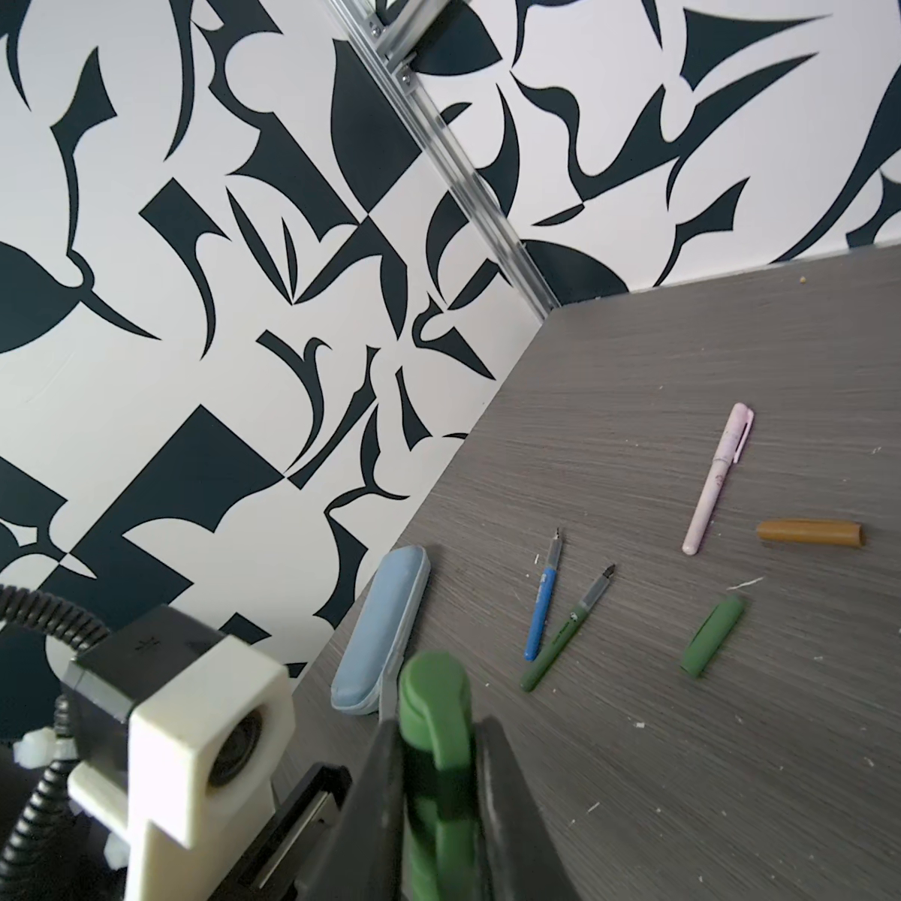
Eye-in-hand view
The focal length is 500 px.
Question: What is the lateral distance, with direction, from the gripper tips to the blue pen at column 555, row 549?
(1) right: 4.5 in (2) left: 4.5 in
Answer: 1

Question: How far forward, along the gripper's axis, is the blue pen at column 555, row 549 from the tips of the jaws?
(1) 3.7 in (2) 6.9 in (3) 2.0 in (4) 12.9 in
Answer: 4

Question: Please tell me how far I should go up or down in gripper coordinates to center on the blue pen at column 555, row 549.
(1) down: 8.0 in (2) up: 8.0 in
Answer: 1

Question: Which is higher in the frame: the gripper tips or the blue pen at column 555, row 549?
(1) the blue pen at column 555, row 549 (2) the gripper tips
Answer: 1

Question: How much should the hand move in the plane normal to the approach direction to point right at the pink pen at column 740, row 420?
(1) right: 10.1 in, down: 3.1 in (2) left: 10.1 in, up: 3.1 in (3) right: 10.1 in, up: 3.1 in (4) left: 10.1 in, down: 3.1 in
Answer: 1

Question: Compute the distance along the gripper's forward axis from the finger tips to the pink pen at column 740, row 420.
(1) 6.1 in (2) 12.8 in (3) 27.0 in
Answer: 2

